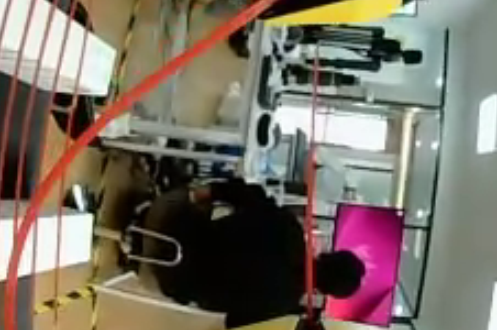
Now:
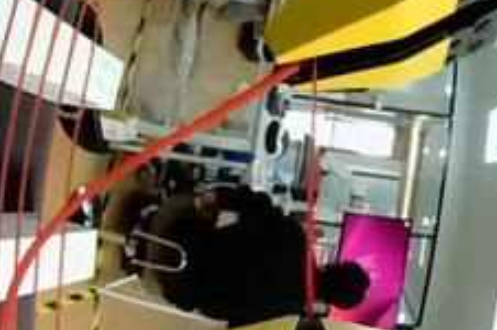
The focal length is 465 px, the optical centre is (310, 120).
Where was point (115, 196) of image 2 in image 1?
[110, 194]
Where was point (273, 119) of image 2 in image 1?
[264, 113]
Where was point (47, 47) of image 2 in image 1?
[42, 33]
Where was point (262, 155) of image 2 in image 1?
[254, 147]
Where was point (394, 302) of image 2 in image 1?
[390, 292]
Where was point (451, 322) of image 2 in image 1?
[448, 312]
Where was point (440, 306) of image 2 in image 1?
[437, 298]
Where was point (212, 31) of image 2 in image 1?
[201, 27]
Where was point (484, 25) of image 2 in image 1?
out of view
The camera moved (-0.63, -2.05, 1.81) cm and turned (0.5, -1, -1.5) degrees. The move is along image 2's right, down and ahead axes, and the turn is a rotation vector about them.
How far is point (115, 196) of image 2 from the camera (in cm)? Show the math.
Match in image 1: (110, 194)
Lens distortion: too large to triangulate
Depth by eye ≈ 220.6 cm
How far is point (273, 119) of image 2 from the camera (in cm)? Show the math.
Match in image 1: (264, 113)
Lens distortion: small
Without the rotation = (264, 113) rotated by (-0.5, 1, 1.5) degrees = (272, 116)
Shift in y = 116 - 119 = -3 px, too small to triangulate
Depth by eye ≈ 204.2 cm
